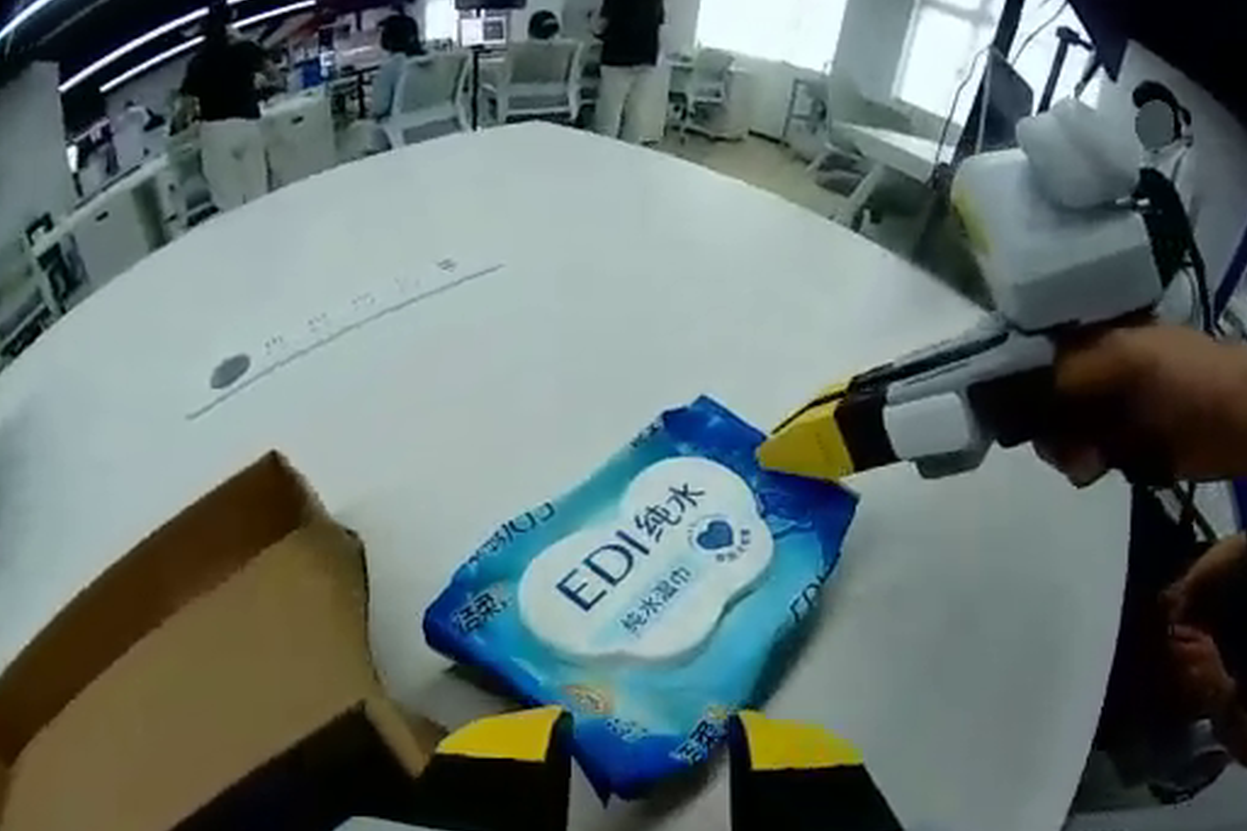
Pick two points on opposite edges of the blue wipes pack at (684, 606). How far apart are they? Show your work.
Actual size ~ 11.0 cm
Edge pixels: (560, 499), (770, 681)
Size in pixels = sqrt((770 - 560)**2 + (681 - 499)**2) = 278 px
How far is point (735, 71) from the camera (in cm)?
314.7
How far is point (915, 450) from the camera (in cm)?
16.3
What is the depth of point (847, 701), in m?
0.204
